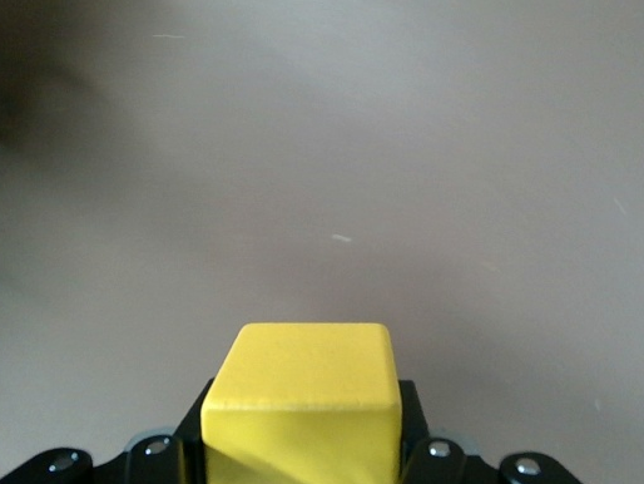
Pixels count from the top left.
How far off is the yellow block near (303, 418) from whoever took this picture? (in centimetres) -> 11.9 centimetres.
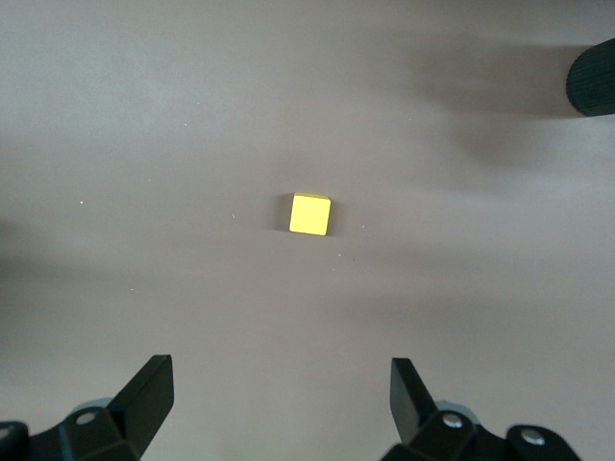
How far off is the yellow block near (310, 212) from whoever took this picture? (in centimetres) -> 50.1 centimetres.
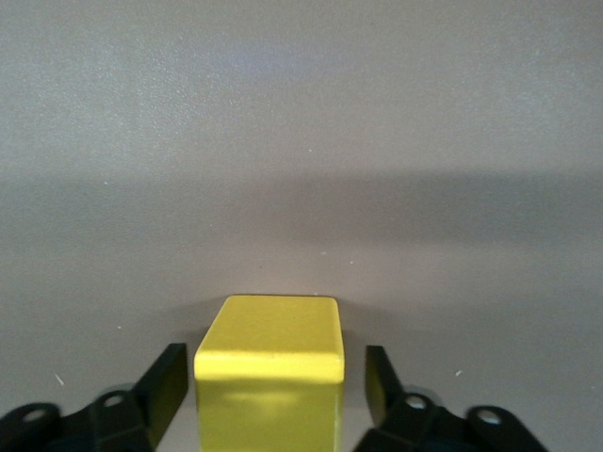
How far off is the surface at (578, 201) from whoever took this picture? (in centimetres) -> 15.2 centimetres.
